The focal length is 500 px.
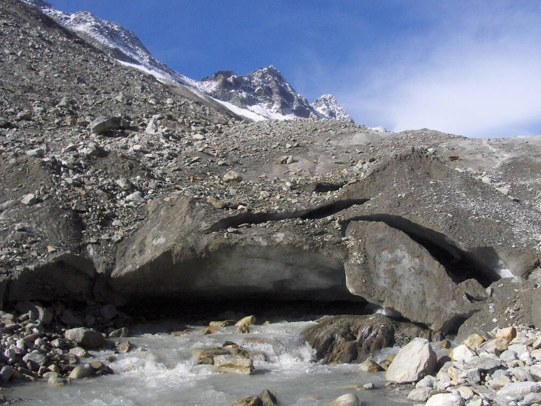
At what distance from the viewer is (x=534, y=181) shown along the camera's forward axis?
1132cm

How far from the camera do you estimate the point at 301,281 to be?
9394 millimetres

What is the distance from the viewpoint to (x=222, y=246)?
8.88 meters

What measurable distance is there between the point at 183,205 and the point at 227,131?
244 inches

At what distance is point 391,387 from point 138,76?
1839 centimetres

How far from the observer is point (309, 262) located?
910cm

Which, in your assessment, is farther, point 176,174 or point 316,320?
point 176,174

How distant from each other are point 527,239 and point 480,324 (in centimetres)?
189

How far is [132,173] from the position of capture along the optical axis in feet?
37.1

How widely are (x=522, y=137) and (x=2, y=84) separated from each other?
15.9m

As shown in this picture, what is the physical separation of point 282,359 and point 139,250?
3.37 m

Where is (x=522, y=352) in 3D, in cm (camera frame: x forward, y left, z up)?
(655, -330, -195)

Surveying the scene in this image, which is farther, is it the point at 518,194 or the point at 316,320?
the point at 518,194

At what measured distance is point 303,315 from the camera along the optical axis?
955cm

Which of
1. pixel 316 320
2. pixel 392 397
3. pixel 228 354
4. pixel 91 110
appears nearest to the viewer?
pixel 392 397

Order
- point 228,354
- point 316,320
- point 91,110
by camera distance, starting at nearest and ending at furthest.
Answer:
point 228,354, point 316,320, point 91,110

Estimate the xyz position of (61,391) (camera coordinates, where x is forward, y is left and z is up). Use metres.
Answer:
(6.18, 2.59, -2.33)

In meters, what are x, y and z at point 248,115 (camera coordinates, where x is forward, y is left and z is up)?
(50.30, 2.23, 8.81)

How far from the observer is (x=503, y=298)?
8.06 m

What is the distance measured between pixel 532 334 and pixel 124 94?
15027 millimetres

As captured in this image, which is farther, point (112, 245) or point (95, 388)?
point (112, 245)

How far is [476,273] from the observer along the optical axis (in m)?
9.19

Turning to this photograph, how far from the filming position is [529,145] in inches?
526
